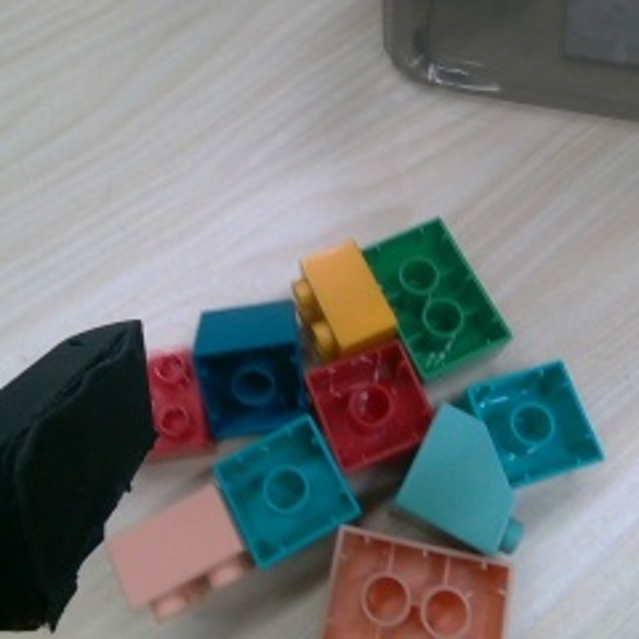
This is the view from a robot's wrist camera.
Question: Always grabbing the leftmost remaining item in view, which of the dark blue brick @ (248, 366) or the red brick @ (368, 403) gets picked second?
Answer: the red brick

Question: A crop window is centered on the red brick @ (368, 403). To re-center it on the dark blue brick @ (248, 366), which way should it slide, right or left?
Answer: left

Question: Which border of the frame, left or right, lies furthest from the green brick @ (435, 296)?
Answer: left

